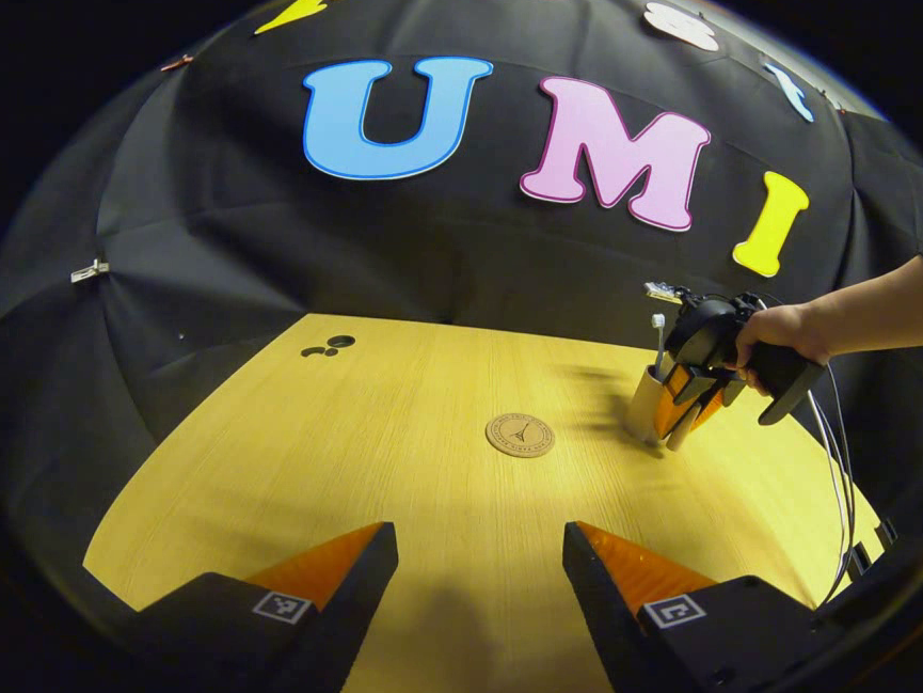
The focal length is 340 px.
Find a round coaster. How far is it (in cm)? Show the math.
Location: (516, 432)
Opposite edges: (487, 428), (553, 442)
Apparent size = sqrt((553 - 487)^2 + (442 - 428)^2) = 67 px
Physical size: about 8.6 cm
Depth = focal length * physical size / apparent size = 340 * 8.6 / 67 = 43.6 cm
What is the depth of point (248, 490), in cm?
27.3
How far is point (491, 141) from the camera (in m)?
0.44
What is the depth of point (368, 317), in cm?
69.2
